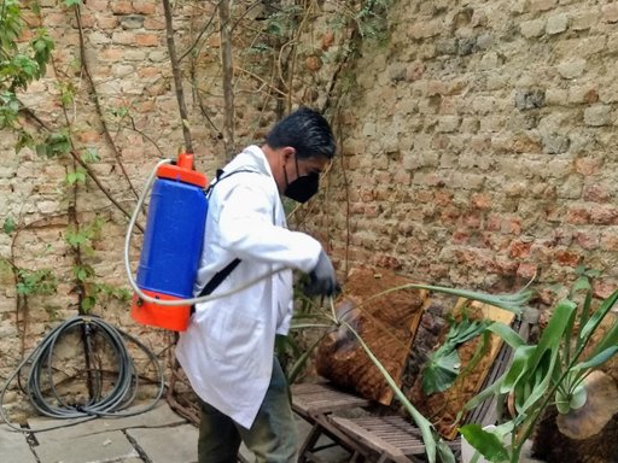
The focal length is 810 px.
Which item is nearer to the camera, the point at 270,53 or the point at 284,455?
the point at 284,455

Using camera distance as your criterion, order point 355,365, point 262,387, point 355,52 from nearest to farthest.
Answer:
point 262,387
point 355,365
point 355,52

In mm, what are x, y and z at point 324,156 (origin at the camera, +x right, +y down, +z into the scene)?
(56, -280, 3014)

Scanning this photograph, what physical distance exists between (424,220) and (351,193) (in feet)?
2.55

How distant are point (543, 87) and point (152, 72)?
273 cm

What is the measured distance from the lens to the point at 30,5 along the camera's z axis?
4899 millimetres

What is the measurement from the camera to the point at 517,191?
3645 mm

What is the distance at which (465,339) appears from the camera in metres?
3.37

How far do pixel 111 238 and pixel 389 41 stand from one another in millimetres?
2184

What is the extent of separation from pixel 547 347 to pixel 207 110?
3427 mm

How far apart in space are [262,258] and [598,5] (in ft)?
5.72

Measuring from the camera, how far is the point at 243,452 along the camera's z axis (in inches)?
174

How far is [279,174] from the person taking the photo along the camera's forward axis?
9.94 ft

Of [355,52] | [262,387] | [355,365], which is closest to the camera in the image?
[262,387]

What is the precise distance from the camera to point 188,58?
5.37m

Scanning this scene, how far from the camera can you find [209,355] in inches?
112

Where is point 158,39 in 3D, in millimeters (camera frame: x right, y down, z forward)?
(-981, -1257, 5285)

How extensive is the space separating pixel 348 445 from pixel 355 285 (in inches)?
35.7

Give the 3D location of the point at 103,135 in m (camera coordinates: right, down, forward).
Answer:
(-1.32, -0.62, 5.19)

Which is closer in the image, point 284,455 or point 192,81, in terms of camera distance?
point 284,455

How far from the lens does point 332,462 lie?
13.7ft

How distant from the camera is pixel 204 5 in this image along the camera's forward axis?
5.36 metres

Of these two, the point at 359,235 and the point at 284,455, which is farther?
the point at 359,235
